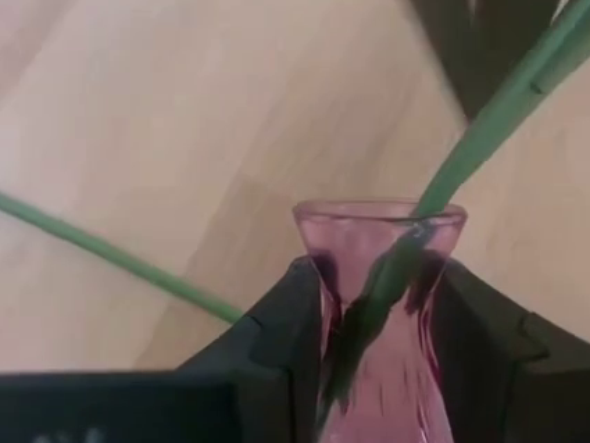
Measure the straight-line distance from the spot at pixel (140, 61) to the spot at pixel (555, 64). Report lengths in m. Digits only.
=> 0.148
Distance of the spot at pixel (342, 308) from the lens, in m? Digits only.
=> 0.096
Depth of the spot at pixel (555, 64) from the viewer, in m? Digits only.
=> 0.106
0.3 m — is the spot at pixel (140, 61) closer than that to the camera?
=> Yep.
